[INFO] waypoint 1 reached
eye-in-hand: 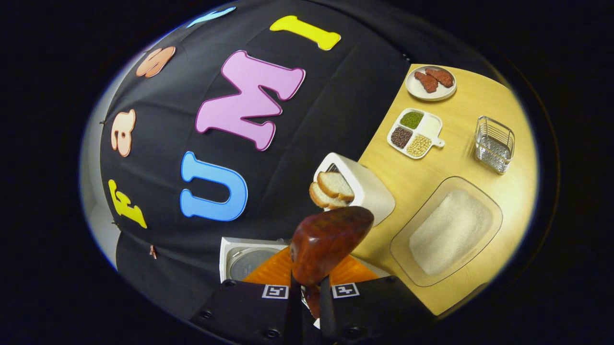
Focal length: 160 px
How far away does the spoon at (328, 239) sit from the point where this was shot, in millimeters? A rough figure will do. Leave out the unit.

60

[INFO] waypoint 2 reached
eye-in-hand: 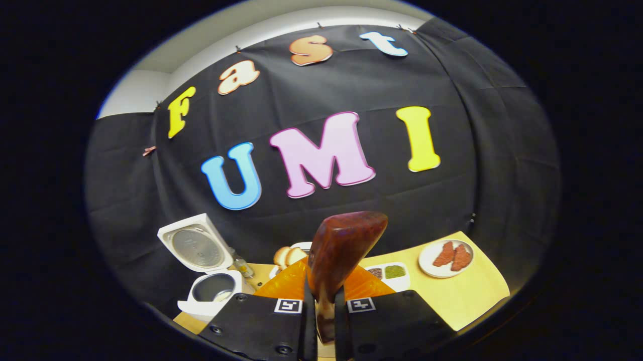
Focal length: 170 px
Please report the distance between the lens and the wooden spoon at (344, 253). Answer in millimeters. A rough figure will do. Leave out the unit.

64

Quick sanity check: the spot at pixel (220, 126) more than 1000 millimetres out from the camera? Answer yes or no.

No

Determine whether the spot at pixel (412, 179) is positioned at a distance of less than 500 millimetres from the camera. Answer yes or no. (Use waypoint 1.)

Yes

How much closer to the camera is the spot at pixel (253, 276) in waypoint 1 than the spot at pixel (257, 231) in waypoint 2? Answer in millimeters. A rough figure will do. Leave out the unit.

620

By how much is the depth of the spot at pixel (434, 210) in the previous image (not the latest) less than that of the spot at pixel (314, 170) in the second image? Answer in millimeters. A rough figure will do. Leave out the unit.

367

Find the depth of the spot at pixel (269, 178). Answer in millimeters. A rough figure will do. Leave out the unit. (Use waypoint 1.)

592

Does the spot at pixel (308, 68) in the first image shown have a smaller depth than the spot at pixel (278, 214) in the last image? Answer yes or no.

Yes

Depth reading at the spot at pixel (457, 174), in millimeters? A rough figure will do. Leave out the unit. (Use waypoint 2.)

578

